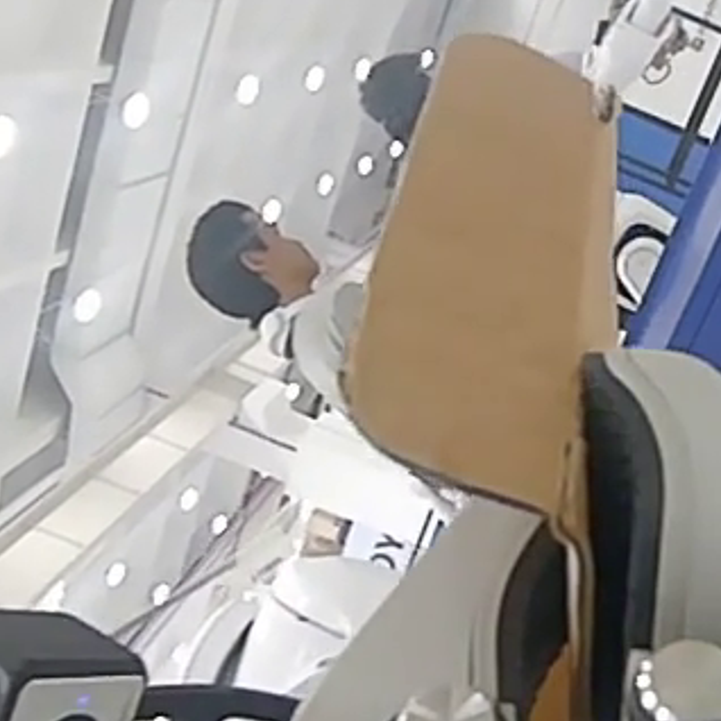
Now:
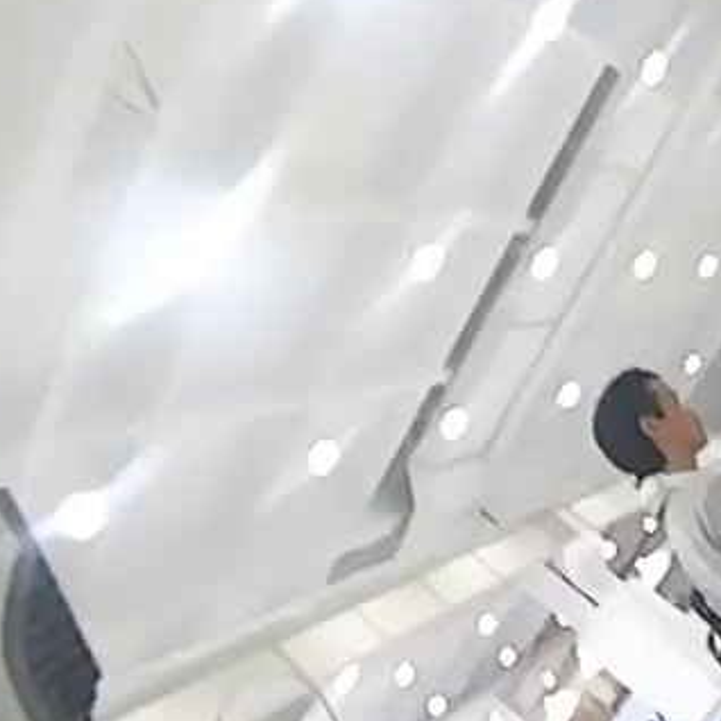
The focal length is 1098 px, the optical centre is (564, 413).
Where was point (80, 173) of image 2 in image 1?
out of view
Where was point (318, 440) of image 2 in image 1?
out of view
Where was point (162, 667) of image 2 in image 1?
out of view
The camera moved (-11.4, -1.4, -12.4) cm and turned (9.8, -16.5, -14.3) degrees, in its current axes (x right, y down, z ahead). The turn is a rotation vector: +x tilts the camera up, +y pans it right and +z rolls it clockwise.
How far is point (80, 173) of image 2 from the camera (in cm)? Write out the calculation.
Same point in image 1: out of view, so can't triangulate
Depth ≈ 417.5 cm
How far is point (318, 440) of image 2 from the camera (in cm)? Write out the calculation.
Same point in image 1: out of view, so can't triangulate
Depth ≈ 590.3 cm
